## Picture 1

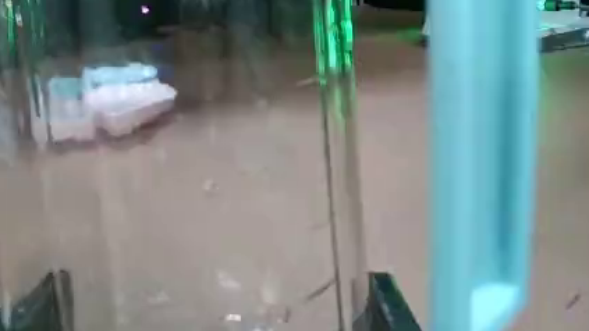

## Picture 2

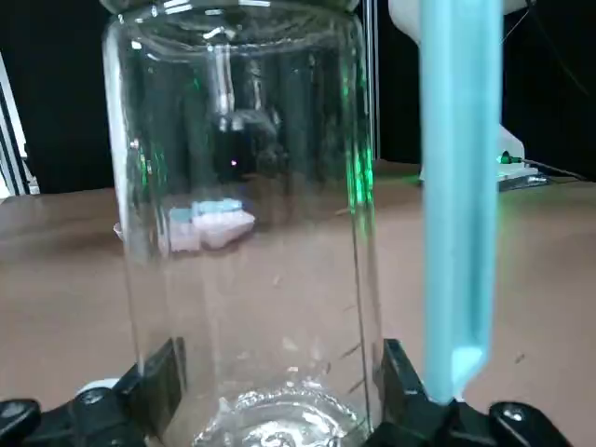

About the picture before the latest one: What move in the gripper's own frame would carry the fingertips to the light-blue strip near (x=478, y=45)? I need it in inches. 1.9 in right, 2.7 in up, 2.3 in back
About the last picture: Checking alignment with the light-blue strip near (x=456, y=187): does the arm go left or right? Right
